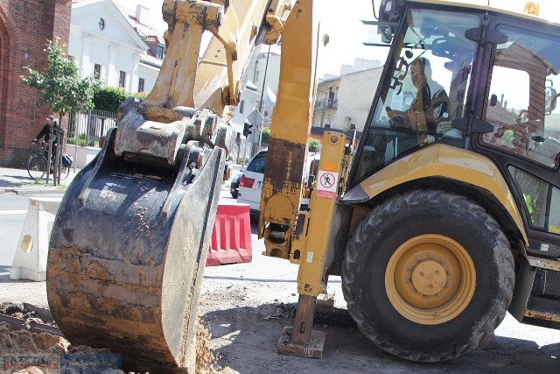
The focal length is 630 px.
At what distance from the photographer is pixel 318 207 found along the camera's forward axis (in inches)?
210

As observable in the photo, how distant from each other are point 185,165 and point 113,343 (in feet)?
3.11

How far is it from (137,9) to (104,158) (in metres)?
54.4

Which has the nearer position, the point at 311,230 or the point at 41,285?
the point at 311,230

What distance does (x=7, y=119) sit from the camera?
19562mm

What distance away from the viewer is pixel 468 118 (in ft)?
17.8

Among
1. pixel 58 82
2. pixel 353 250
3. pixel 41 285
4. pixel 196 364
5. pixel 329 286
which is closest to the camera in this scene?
pixel 196 364

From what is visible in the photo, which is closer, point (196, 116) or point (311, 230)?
point (196, 116)

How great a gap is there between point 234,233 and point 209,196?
667 centimetres

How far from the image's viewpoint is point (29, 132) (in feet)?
66.2

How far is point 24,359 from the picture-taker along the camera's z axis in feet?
11.4

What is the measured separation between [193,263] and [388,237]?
96.6 inches

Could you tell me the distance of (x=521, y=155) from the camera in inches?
213

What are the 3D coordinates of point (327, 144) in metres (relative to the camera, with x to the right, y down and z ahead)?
(0.41, -0.36, 5.39)

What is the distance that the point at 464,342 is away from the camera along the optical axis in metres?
5.14

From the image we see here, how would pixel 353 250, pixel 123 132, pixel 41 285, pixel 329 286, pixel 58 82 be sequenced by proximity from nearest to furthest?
pixel 123 132 < pixel 353 250 < pixel 41 285 < pixel 329 286 < pixel 58 82

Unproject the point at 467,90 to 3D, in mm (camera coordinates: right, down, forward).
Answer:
(1621, -831, 5465)

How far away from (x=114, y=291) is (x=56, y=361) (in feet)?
2.31

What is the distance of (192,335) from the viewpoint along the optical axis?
133 inches

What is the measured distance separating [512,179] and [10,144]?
18.0 metres

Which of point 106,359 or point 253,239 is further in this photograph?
point 253,239

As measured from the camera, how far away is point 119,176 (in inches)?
127

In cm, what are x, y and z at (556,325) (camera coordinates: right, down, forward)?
(230, 115, 528)
